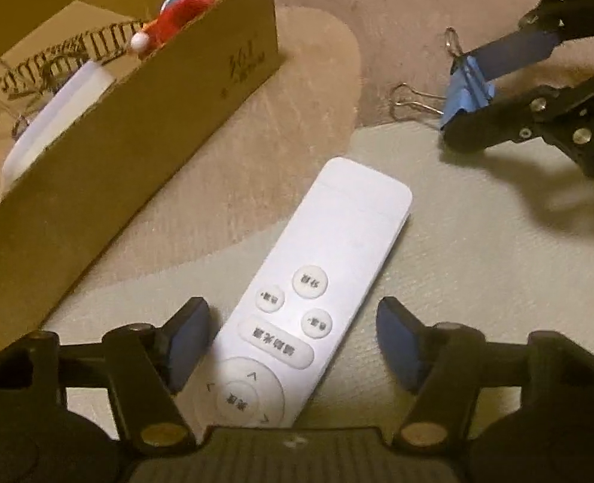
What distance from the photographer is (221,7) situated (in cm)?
17.0

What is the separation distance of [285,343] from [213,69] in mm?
123

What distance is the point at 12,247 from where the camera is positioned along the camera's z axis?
0.136 metres

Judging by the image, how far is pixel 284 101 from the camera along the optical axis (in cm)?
22.7

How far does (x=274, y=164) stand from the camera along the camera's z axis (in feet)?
0.678

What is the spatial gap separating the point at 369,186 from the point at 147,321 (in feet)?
0.341

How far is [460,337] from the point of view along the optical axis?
0.095m

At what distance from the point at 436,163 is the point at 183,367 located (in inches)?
5.85

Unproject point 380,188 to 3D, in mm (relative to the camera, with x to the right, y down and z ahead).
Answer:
(33, -20, 172)

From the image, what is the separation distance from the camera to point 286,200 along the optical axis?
7.75 inches

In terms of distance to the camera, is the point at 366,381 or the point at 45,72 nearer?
the point at 366,381

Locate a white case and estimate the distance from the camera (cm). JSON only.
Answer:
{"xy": [58, 118], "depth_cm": 14.6}

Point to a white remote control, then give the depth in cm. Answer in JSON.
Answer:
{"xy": [307, 298], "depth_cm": 15.6}

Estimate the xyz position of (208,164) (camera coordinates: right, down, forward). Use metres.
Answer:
(-0.042, -0.037, 0.208)

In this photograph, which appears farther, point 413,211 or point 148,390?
point 413,211

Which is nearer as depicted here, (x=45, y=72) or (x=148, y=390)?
(x=148, y=390)

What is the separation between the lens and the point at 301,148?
8.29 inches

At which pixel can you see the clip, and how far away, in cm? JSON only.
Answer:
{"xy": [469, 91], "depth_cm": 18.6}

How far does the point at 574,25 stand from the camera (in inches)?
6.41
